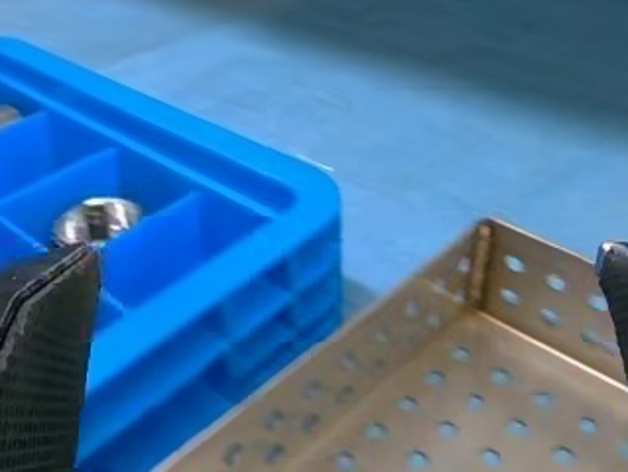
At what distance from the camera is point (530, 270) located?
0.848ft

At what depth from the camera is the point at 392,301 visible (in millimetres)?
235

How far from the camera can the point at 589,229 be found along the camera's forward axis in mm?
310

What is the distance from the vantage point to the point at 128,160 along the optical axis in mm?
291

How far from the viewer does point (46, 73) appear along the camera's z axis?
1.058 feet

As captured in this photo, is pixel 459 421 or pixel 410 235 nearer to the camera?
pixel 459 421

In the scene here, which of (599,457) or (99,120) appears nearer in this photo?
(599,457)

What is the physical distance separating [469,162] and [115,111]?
16.0cm

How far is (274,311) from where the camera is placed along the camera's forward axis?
218 millimetres

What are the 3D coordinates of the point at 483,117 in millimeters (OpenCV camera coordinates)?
(84, -60, 388)

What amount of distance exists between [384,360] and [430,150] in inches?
5.86

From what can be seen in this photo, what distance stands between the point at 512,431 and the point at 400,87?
9.01 inches

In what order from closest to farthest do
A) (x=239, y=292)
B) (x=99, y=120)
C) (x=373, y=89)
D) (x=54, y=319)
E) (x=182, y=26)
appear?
(x=54, y=319) → (x=239, y=292) → (x=99, y=120) → (x=373, y=89) → (x=182, y=26)

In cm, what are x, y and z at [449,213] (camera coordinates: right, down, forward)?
(5.6, -1.0, 32.2)

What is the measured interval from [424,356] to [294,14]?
0.323 m

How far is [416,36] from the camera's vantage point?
1.550 feet

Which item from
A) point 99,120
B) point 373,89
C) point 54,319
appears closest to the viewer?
point 54,319

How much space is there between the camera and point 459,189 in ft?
1.102

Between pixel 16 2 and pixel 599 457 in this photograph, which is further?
pixel 16 2

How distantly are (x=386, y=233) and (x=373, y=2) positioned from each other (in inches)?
10.24

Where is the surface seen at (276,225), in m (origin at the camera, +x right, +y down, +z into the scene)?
(-0.011, -0.003, 0.219)

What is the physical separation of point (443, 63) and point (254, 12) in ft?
0.493

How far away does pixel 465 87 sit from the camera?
0.415 m
